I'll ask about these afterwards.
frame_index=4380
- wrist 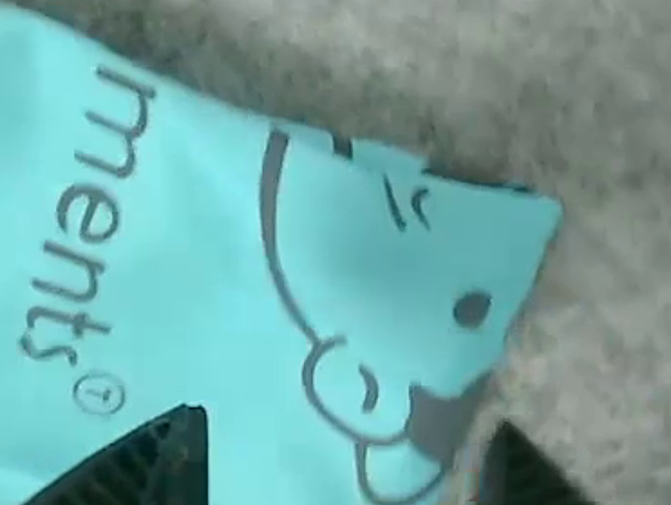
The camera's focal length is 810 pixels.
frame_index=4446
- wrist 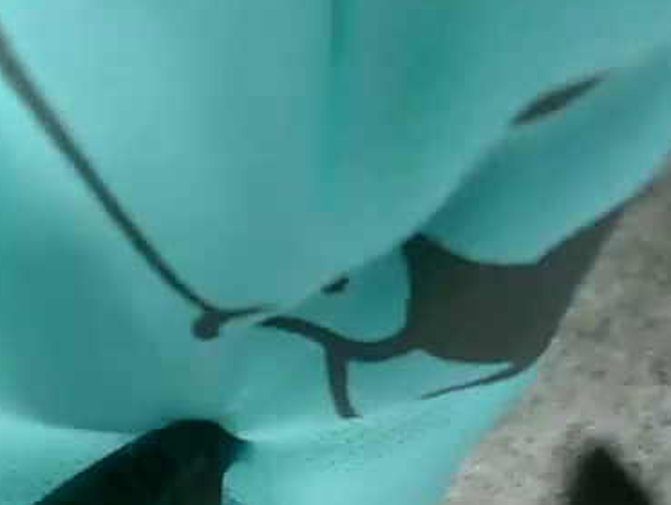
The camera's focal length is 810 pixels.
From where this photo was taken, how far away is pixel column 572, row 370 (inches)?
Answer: ~4.7 in
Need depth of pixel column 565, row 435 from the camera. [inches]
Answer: ~5.2 in
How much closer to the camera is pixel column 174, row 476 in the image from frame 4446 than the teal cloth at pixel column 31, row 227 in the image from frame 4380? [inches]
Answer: 2.8 in
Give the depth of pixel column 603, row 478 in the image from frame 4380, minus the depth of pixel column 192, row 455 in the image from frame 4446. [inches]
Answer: 4.0 in
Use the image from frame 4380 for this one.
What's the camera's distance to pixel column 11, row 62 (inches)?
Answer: ~6.7 in
